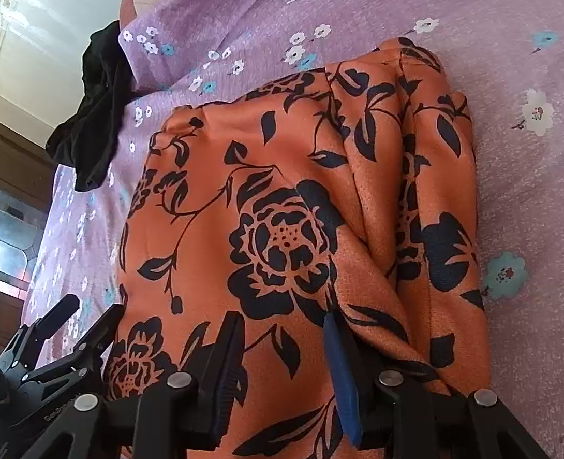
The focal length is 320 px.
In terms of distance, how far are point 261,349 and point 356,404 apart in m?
0.05

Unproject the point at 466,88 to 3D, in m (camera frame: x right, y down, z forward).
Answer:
(0.109, -0.084, 0.152)

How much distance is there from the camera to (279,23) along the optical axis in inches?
11.68

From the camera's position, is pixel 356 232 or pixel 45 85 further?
pixel 45 85

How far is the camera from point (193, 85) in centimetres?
36.5

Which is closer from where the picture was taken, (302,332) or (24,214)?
(302,332)

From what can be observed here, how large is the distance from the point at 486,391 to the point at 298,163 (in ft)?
0.38

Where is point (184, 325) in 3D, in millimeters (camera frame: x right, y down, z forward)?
(-48, 47, 145)

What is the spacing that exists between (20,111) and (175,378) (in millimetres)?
1394

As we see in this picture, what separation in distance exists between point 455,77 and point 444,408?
180mm

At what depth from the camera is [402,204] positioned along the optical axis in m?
0.12

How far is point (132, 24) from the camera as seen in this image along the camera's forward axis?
37.3 cm

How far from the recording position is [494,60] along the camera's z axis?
14.4 centimetres

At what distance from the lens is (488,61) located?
0.479 feet

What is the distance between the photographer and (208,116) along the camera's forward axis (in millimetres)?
217

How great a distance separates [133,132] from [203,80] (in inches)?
6.29

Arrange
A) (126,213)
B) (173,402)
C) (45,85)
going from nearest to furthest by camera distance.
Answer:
1. (173,402)
2. (126,213)
3. (45,85)

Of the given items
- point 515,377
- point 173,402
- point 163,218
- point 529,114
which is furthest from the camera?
point 163,218

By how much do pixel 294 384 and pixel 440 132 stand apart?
112mm

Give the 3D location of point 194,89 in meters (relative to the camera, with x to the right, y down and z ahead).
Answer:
(-0.109, -0.175, 0.358)

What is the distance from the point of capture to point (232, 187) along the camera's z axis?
0.568 feet

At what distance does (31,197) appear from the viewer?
93.0 cm

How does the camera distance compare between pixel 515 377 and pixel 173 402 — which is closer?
pixel 173 402
